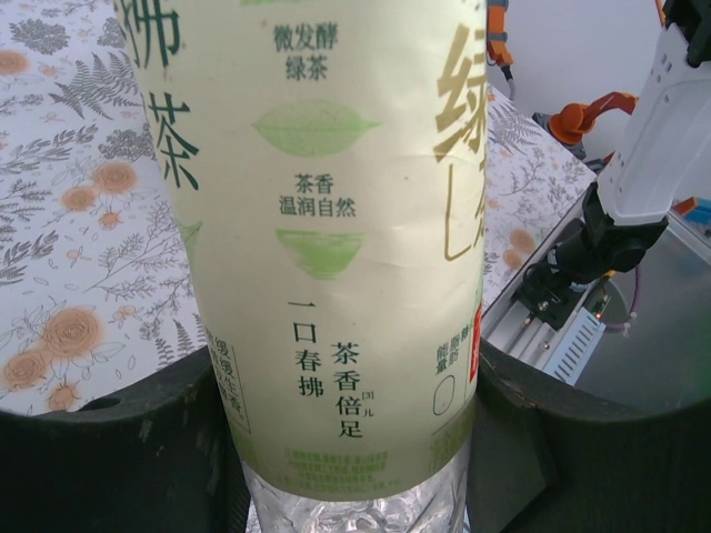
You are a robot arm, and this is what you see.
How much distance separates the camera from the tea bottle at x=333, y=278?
It's 2.5 in away.

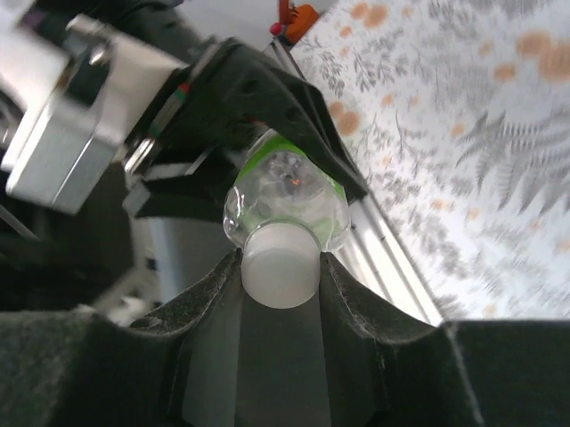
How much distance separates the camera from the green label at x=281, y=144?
It's 7.6 in away.

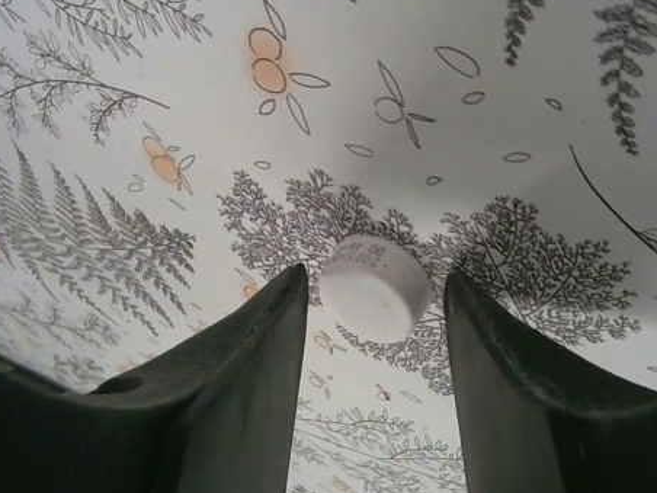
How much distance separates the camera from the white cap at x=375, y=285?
It's 5.9 in away.

